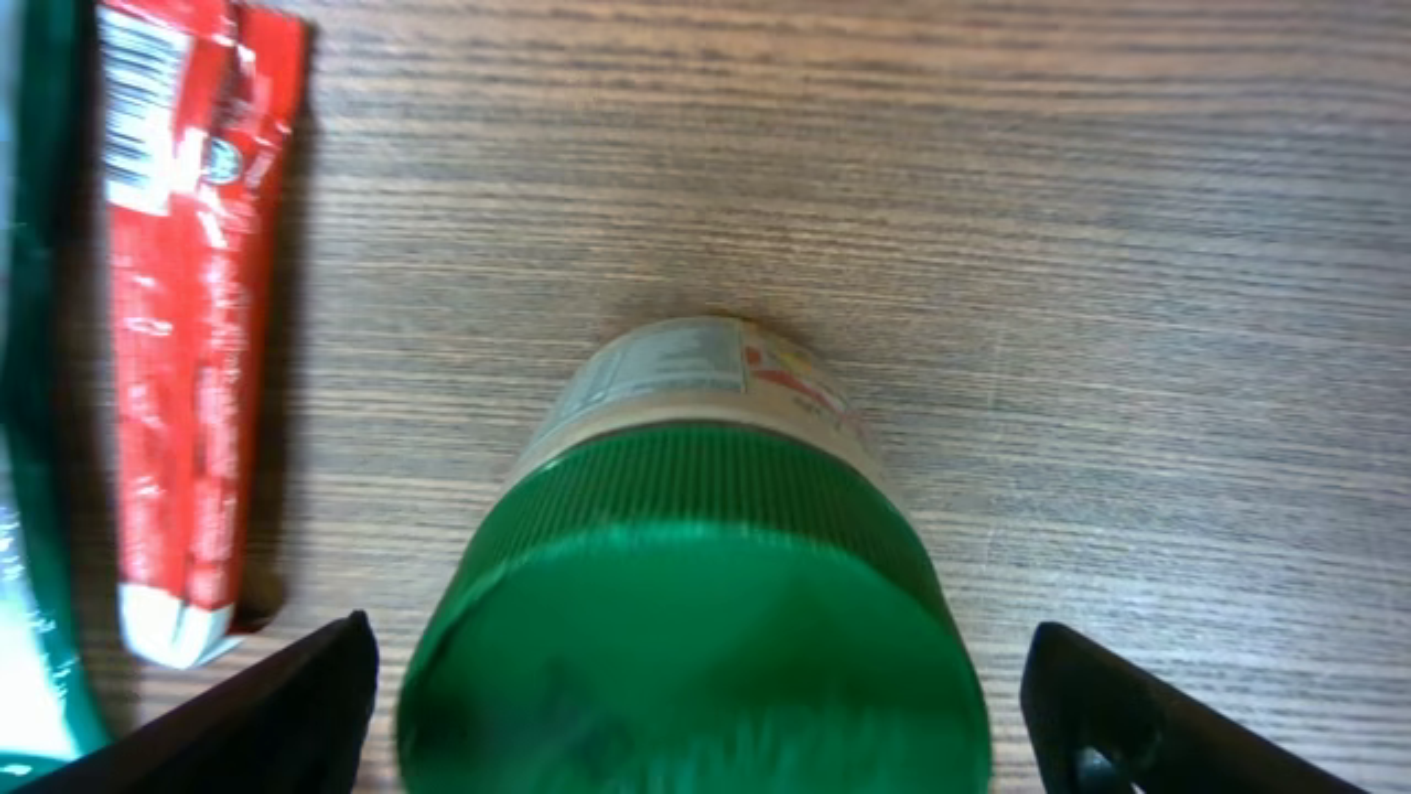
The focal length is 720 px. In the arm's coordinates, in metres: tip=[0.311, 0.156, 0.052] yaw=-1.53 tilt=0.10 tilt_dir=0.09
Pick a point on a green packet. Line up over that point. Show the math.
Green packet: pixel (51, 726)
Going straight down, the gripper lands at: (701, 460)
Gap right in the picture ≈ -0.159 m
Gap up in the picture ≈ -0.069 m
Picture right, in the arm's axes = (cos(yaw), sin(yaw)) = (cos(-1.53), sin(-1.53)) = (0.041, -0.999)
Picture up, in the arm's axes = (-sin(yaw), cos(yaw)) = (0.999, 0.041)
Move = gap right · picture right + gap up · picture up = -0.159 · (0.041, -0.999) + (-0.069) · (0.999, 0.041) = (-0.075, 0.156) m
Goal = tip + move = (0.311, 0.156) + (-0.075, 0.156) = (0.236, 0.312) m
Distance to move = √((-0.075)² + 0.156²) = 0.173 m
Lined up before moving (within 0.02 m)? 0.173 ≥ 0.02, so no
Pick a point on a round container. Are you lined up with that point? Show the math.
Round container: pixel (693, 640)
Going straight down, the gripper lands at: (701, 460)
Gap right in the picture ≈ 0.000 m
Gap up in the picture ≈ 0.020 m, after correcting for the viewing angle (in raw pixels, the point is below the landing spot)
Picture right, in the arm's axes = (cos(yaw), sin(yaw)) = (cos(-1.53), sin(-1.53)) = (0.041, -0.999)
Picture up, in the arm's axes = (-sin(yaw), cos(yaw)) = (0.999, 0.041)
Move = gap right · picture right + gap up · picture up = 0.000 · (0.041, -0.999) + 0.020 · (0.999, 0.041) = (0.020, 0.001) m
Goal = tip + move = (0.311, 0.156) + (0.020, 0.001) = (0.331, 0.157) m
Distance to move = √(0.020² + 0.001²) = 0.02002 m
Lined up (within 0.02 m)? 0.02002 ≥ 0.02, so no
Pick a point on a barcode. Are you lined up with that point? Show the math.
Barcode: pixel (144, 47)
Going straight down, the gripper lands at: (701, 460)
Gap right in the picture ≈ -0.099 m
Gap up in the picture ≈ 0.082 m
Picture right, in the arm's axes = (cos(yaw), sin(yaw)) = (cos(-1.53), sin(-1.53)) = (0.041, -0.999)
Picture up, in the arm's axes = (-sin(yaw), cos(yaw)) = (0.999, 0.041)
Move = gap right · picture right + gap up · picture up = -0.099 · (0.041, -0.999) + 0.082 · (0.999, 0.041) = (0.078, 0.102) m
Goal = tip + move = (0.311, 0.156) + (0.078, 0.102) = (0.389, 0.258) m
Distance to move = √(0.078² + 0.102²) = 0.128 m
Lined up (within 0.02 m)? 0.128 ≥ 0.02, so no
